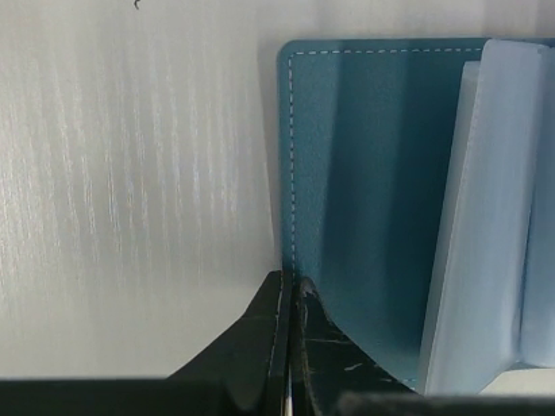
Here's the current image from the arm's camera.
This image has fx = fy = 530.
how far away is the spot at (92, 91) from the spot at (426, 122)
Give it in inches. 3.4
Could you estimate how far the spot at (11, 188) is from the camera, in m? 0.134
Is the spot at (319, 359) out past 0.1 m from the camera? no
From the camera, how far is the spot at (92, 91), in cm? 13.2
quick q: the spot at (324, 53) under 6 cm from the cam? no
